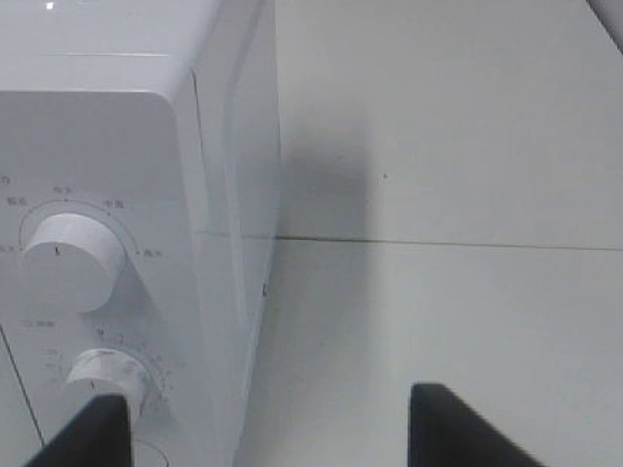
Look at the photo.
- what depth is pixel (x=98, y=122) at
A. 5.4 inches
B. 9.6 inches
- B
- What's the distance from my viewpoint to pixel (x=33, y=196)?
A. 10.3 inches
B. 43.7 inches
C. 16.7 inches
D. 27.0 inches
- A
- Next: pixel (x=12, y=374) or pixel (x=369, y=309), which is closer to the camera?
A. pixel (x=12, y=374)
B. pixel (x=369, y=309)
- A
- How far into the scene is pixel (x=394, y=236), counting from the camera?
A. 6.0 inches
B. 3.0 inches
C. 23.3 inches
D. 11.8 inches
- C
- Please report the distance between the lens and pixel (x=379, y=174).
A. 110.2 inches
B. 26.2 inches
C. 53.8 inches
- B
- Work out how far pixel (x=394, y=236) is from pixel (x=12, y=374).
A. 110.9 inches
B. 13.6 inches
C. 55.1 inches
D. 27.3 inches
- B
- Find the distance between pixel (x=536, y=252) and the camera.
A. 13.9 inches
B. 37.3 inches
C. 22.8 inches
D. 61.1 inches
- C
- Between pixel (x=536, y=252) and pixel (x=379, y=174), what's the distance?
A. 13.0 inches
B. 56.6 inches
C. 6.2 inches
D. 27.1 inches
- C
